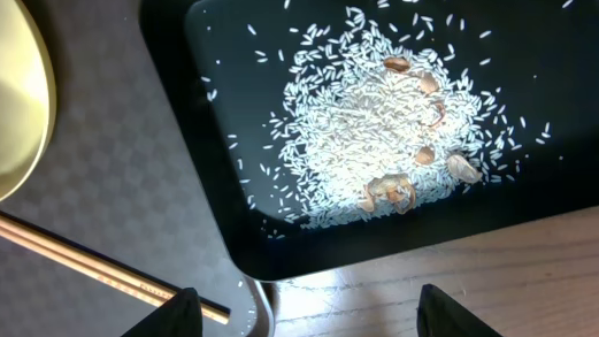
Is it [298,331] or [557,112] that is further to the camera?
[298,331]

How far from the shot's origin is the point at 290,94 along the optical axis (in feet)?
0.800

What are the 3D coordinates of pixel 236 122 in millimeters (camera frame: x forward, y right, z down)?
(252, -42, -31)

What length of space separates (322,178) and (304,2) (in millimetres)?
112

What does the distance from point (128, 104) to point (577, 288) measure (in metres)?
0.351

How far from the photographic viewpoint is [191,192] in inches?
10.52

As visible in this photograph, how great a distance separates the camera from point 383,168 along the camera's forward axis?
9.48 inches

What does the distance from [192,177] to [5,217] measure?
0.153 m

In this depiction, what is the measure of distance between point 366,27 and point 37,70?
8.22 inches

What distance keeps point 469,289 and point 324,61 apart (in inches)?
7.89

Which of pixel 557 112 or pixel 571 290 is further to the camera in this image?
pixel 571 290

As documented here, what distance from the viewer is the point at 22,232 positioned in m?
0.280

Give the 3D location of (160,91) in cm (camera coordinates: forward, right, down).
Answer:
(24.8, -9.2, -5.1)

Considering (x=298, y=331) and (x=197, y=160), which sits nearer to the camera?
(x=197, y=160)

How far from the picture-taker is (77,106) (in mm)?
254

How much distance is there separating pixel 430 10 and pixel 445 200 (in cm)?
12.3

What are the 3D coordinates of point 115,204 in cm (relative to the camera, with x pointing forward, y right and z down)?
(27.3, -13.5, 2.6)

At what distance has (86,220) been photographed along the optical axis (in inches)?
10.96

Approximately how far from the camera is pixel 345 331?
298mm

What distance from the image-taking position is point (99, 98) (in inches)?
9.91

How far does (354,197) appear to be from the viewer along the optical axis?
0.257 meters
